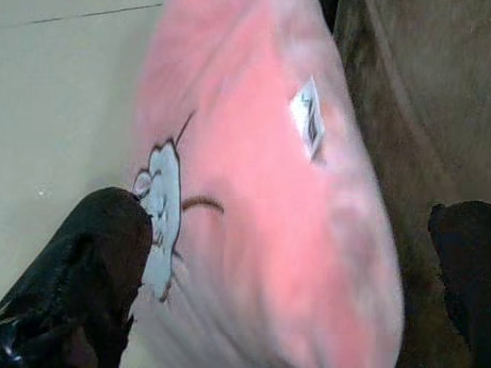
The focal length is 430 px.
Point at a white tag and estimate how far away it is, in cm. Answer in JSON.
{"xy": [305, 106], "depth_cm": 16.0}
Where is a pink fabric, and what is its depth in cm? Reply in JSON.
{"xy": [219, 86], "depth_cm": 18.8}
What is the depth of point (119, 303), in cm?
7.8
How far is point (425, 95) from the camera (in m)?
0.159
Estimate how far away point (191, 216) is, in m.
0.186
